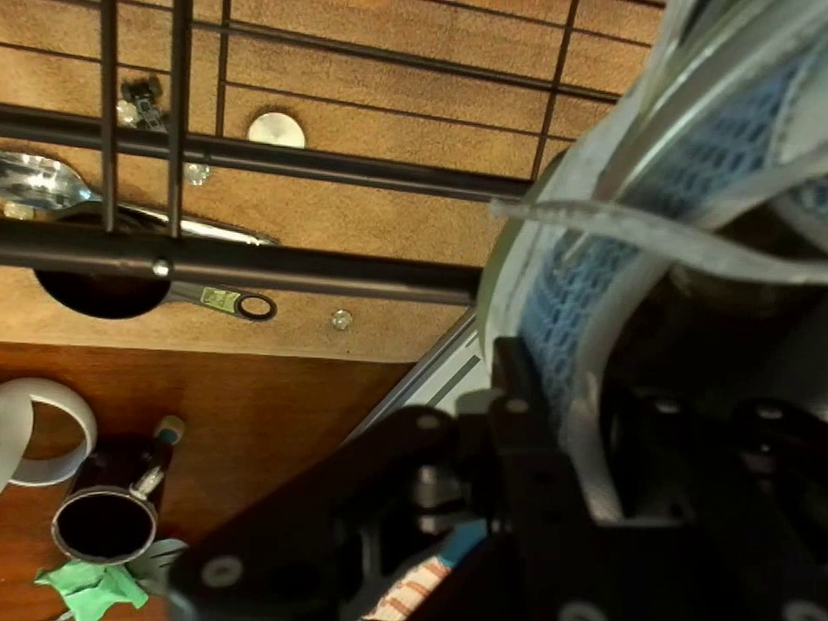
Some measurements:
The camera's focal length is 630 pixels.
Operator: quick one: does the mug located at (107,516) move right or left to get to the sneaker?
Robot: right
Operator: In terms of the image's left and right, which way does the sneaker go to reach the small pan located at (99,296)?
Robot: left
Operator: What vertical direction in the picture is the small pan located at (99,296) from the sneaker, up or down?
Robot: down
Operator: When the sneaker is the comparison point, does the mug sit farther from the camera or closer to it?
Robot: farther
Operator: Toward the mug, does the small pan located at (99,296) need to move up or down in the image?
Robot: down
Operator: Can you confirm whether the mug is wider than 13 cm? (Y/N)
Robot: N
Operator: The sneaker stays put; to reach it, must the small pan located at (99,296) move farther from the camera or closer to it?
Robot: closer
